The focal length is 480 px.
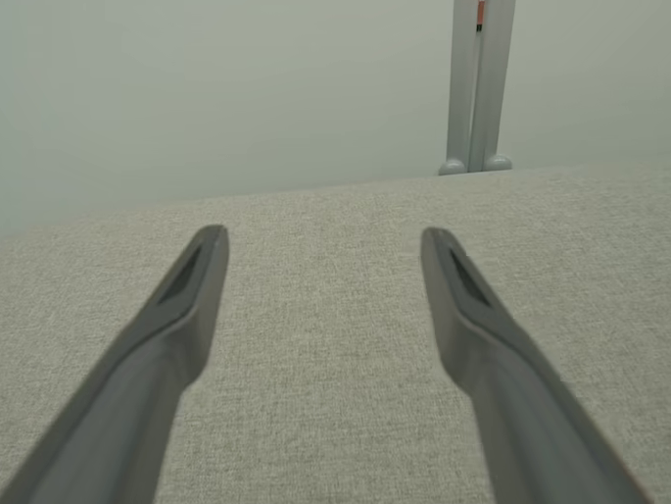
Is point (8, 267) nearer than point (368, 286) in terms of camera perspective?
No

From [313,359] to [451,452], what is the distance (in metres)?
0.076

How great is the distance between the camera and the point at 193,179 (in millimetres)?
710

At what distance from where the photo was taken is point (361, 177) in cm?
72.9

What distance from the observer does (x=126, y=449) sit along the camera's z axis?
6.3cm

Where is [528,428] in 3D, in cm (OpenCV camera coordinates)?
(2.6, 2.4, 6.8)

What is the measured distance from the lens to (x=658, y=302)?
0.259m

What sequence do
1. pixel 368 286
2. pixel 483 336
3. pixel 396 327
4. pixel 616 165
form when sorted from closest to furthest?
pixel 483 336 < pixel 396 327 < pixel 368 286 < pixel 616 165

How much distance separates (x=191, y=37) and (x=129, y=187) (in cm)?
24.9

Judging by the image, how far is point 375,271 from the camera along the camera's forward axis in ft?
0.973

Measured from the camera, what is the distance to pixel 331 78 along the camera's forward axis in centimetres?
63.8

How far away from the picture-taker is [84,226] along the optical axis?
391mm

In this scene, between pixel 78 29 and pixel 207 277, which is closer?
pixel 207 277

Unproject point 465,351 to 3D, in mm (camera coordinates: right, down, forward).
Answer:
(22, 17, 85)

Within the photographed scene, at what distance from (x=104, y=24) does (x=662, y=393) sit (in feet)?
2.175

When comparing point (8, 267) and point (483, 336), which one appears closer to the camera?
point (483, 336)

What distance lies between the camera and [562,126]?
702 mm

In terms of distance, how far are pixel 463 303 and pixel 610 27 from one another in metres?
0.701

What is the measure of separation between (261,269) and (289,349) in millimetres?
74

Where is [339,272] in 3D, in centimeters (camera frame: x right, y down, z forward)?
(0.2, 1.2, 29.9)

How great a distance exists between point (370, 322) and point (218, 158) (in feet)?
1.652

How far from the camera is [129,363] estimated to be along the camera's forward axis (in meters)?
0.069

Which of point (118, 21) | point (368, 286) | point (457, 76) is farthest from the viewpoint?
point (457, 76)
